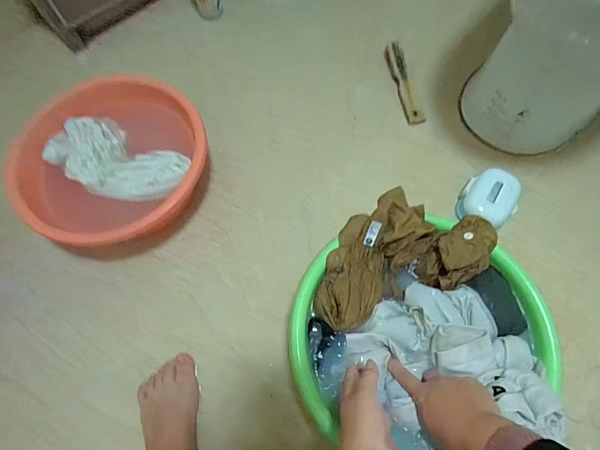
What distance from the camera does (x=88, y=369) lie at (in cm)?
63.7

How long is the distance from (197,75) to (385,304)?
0.707 meters

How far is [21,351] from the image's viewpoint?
2.084ft

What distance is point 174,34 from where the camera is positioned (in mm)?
896

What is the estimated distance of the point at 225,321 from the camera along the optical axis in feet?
2.114

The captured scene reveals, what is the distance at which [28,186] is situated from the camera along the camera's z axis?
24.45 inches

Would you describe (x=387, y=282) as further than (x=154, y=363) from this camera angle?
No

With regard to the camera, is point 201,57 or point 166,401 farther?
point 201,57

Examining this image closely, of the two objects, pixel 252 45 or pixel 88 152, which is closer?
pixel 88 152

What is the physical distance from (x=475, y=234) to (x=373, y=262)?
15.4 cm

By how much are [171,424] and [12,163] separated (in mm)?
514

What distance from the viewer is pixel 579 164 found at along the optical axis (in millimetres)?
724

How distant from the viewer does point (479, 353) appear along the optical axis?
1.596 ft

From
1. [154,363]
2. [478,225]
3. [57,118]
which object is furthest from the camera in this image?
[57,118]

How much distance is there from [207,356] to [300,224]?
30.3 cm

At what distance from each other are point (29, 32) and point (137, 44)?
0.859 feet

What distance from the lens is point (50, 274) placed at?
67.2 centimetres

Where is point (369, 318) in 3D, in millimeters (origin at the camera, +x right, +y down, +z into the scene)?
(103, 139, 528)

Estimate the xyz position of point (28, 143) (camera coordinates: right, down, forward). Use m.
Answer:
(-0.486, -0.146, 0.635)

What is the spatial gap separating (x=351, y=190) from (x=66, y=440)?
2.230 ft

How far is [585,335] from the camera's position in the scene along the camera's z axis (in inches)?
24.34

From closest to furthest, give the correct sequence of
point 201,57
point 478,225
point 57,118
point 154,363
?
1. point 478,225
2. point 154,363
3. point 57,118
4. point 201,57

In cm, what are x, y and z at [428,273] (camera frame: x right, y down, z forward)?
(19.6, 7.3, 53.8)
